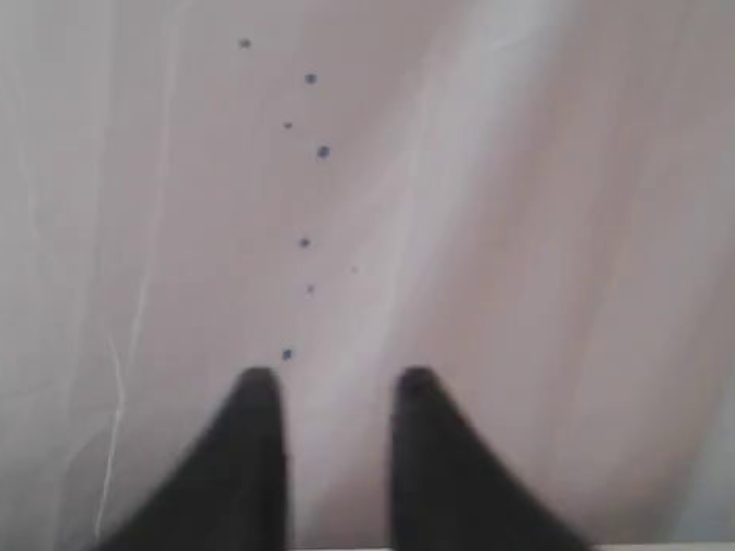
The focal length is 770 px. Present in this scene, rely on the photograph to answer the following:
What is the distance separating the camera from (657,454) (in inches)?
33.19

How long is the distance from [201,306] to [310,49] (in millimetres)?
220

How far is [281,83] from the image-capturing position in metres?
0.551

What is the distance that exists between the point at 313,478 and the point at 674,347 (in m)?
0.374

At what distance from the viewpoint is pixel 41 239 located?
548mm

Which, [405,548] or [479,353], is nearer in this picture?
[405,548]

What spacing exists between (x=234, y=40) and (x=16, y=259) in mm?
224

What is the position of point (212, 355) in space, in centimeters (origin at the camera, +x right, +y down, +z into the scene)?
(-12.8, 6.6, 63.9)

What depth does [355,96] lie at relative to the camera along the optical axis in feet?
1.882

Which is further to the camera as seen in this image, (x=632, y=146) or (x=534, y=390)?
(x=534, y=390)

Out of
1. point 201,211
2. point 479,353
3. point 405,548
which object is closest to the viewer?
point 405,548

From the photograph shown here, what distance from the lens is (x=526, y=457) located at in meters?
0.788

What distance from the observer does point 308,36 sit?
542 millimetres

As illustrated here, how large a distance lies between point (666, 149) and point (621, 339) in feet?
0.615

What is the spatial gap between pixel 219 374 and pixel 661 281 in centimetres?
41.9

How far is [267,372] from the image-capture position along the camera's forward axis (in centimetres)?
65.2

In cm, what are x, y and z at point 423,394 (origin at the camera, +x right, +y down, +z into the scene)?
(0.8, 1.6, 10.7)

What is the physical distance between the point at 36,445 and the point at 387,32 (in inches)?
16.86

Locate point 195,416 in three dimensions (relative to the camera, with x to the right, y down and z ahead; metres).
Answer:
(-0.146, 0.120, 0.663)

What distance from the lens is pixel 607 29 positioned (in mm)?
618

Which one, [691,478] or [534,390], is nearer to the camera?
[534,390]

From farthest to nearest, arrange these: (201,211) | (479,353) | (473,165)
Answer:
(479,353) → (473,165) → (201,211)

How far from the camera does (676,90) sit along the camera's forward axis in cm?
66.4
